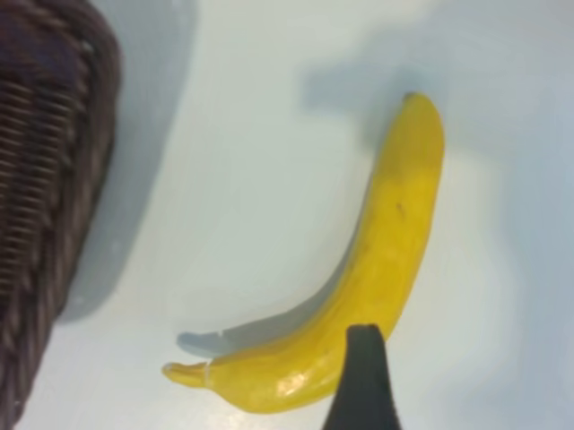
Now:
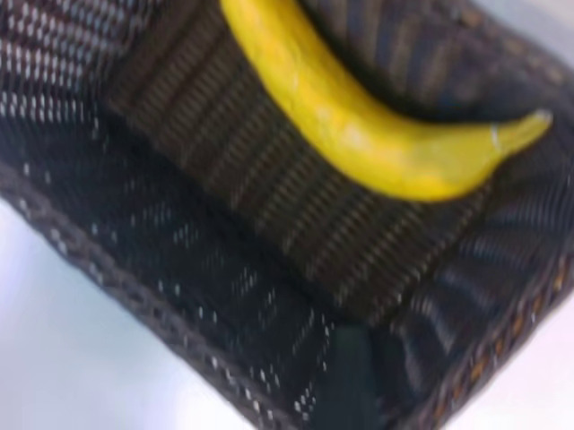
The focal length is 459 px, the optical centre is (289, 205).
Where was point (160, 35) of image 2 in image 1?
out of view
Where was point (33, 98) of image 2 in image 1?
out of view
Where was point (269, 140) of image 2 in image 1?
out of view
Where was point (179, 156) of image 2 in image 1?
out of view
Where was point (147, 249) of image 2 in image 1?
out of view
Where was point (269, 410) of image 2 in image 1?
out of view
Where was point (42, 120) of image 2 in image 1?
out of view
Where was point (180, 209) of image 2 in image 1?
out of view
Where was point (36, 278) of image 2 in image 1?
out of view
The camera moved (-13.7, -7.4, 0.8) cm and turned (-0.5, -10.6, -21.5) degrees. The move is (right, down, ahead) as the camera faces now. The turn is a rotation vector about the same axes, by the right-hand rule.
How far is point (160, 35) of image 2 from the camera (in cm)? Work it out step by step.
Same point in image 1: out of view, so can't triangulate
Depth by eye ≈ 32.6 cm
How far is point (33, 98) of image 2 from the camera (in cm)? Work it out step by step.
Same point in image 1: out of view, so can't triangulate
Depth by eye ≈ 29.1 cm
